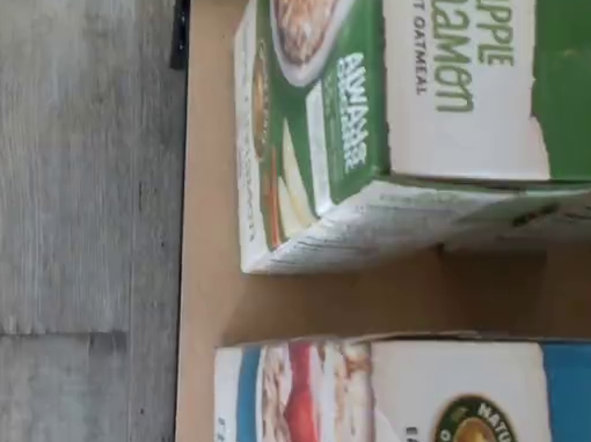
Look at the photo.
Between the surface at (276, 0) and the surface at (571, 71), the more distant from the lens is the surface at (276, 0).
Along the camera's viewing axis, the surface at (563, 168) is 17.4 cm out.
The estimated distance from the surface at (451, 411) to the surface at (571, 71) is 9.1 cm.
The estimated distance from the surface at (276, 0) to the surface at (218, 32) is 12.8 cm.
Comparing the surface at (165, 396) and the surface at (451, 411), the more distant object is the surface at (165, 396).
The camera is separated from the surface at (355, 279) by 36.4 cm.
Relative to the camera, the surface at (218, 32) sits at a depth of 38.0 cm.
